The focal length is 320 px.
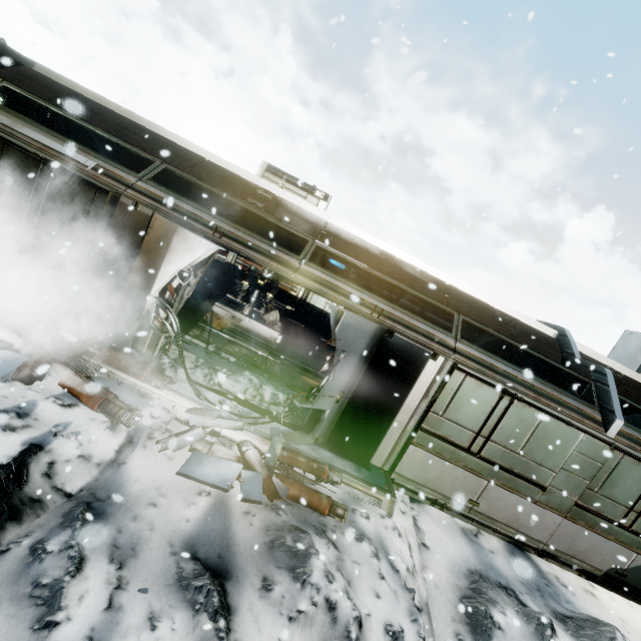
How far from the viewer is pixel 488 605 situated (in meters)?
4.85

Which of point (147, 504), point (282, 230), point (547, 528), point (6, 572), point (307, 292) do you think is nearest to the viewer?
point (6, 572)

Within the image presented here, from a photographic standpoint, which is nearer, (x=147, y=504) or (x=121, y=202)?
(x=147, y=504)

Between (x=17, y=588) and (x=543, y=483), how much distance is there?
8.14m

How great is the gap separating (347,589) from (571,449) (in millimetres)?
5440

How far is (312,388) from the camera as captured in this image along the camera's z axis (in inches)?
236

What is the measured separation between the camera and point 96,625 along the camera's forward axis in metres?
2.67

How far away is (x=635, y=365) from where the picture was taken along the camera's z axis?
45.9 feet

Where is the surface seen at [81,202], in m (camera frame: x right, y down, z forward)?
(-4.36, -2.15, 5.86)

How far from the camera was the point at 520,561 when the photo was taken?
21.0 feet

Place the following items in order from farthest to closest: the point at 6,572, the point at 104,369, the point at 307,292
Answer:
the point at 307,292, the point at 104,369, the point at 6,572

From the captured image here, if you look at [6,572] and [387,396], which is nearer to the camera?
[6,572]

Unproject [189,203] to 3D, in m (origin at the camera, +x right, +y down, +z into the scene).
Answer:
(-2.63, -2.35, 6.44)

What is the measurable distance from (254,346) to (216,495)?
697 cm

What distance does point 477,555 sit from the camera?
5.95 metres

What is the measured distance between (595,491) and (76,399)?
9.69 m

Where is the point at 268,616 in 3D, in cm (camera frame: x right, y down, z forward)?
(-53, 302, 327)

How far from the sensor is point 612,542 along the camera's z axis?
670 cm

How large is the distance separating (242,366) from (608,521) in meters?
9.07

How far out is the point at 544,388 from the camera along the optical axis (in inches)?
267

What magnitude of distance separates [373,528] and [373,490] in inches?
30.3

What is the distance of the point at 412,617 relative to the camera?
379 cm

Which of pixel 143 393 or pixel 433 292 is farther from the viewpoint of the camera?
pixel 433 292
